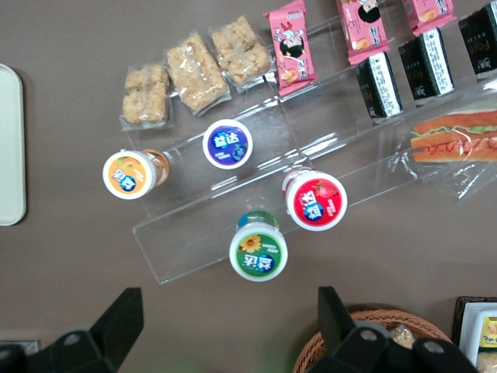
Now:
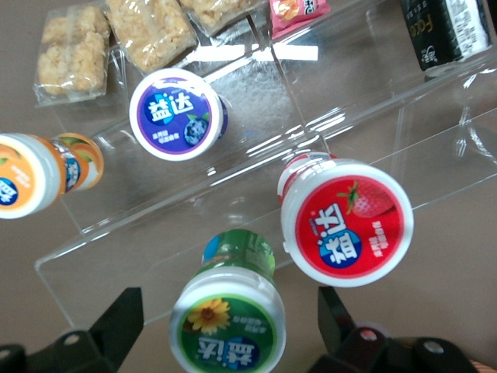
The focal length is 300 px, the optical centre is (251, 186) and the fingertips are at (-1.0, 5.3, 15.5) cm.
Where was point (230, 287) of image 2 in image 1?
[261, 229]
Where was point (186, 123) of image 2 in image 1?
[234, 148]
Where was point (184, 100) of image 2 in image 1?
[234, 136]
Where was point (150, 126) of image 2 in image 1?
[214, 149]
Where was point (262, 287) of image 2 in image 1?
[276, 231]
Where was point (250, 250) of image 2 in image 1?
[267, 219]
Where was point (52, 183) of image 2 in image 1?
[153, 180]
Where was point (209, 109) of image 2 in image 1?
[247, 141]
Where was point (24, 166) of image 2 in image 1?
[141, 169]
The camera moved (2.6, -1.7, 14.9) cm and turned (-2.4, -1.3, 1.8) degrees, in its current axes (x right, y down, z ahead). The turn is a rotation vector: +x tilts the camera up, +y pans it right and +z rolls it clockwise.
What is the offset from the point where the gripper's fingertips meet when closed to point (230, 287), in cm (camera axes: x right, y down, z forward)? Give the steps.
Match in image 1: (261, 229)
Lens distortion: small
With the camera's turn undone = (261, 229) rotated by (2.4, 1.3, -1.8) degrees = (269, 216)
Shift in y = 216 - 287 = -71 px
Pixels from centre = 216 - 186 = 30 px
Depth = (focal length * move down - pixels from centre * move ahead) / shift = (300 * (-1.7) - 30 * 14.9) / (-71) = (-510 - 447) / (-71) = -957 / (-71) = 13.5 cm
Right of the camera = (x - centre x) * depth / focal length = (230 - 251) * 13.5 / 300 = -0.9 cm
Down from the camera = (y - centre y) * depth / focal length = (287 - 186) * 13.5 / 300 = 4.5 cm
From the fingertips = (right, down, depth) - fingertips = (-0.9, 4.5, 13.5) - (-1.0, 5.3, 15.5) = (0.1, -0.8, -2.0) cm
If I closed now, would that point be between the fingertips? maybe
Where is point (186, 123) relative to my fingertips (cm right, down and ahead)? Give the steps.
Match in image 1: (234, 148)
Lens distortion: small
With the camera's turn undone = (234, 148) rotated by (2.4, 1.3, -1.8) degrees = (239, 136)
Shift in x = 239 - 186 = 53 px
Pixels from centre = 239 - 251 = -12 px
Depth = (focal length * move right - pixels from centre * move ahead) / shift = (300 * 2.6 - (-12) * 14.9) / 53 = (780 - (-178.8)) / 53 = 958.8 / 53 = 18.1 cm
Right of the camera = (x - centre x) * depth / focal length = (186 - 251) * 18.1 / 300 = -3.9 cm
Down from the camera = (y - centre y) * depth / focal length = (123 - 186) * 18.1 / 300 = -3.8 cm
From the fingertips = (right, down, depth) - fingertips = (-3.9, -3.8, 18.1) - (-1.0, 5.3, 15.5) = (-2.9, -9.1, 2.6) cm
If I closed now, would that point be between the fingertips? no
